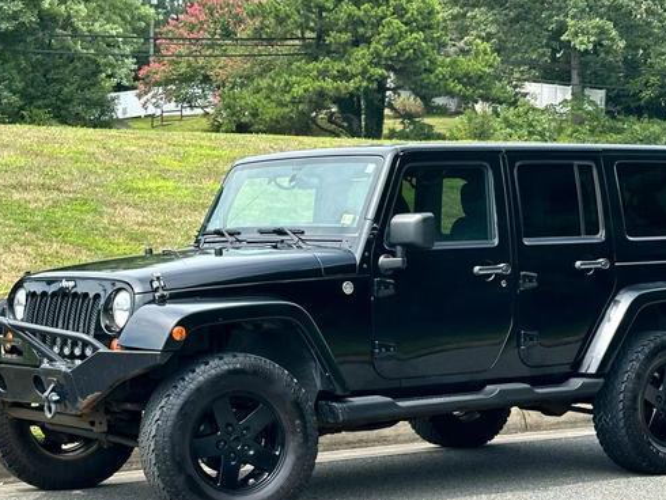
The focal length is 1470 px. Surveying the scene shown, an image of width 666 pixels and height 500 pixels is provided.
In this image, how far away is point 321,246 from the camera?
26.3ft

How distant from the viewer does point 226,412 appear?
287 inches

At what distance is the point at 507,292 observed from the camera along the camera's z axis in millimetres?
8437

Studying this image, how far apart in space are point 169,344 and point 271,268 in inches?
31.6

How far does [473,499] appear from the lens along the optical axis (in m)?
8.16

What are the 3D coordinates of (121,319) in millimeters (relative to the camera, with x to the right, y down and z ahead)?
(-1039, 344, 7242)

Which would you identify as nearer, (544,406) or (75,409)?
(75,409)

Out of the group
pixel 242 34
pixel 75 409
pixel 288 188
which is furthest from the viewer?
pixel 242 34

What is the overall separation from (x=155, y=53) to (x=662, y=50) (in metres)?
20.8

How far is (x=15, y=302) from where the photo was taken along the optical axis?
7960mm

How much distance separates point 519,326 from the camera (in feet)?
27.9

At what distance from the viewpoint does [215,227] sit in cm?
885

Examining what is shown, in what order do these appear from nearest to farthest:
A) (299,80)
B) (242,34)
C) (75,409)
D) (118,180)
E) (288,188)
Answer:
1. (75,409)
2. (288,188)
3. (118,180)
4. (299,80)
5. (242,34)

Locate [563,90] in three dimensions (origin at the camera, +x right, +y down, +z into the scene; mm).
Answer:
(9660, -6697, 61557)

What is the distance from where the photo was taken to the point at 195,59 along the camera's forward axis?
2226 inches

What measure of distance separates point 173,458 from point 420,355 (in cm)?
167

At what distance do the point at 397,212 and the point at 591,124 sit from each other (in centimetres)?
4682

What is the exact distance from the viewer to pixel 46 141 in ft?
87.4

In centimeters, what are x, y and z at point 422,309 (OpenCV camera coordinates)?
(49, 32, 806)

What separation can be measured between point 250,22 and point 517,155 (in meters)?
44.3

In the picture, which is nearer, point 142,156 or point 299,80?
point 142,156

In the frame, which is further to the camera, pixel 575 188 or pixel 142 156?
pixel 142 156

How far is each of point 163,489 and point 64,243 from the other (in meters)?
12.4
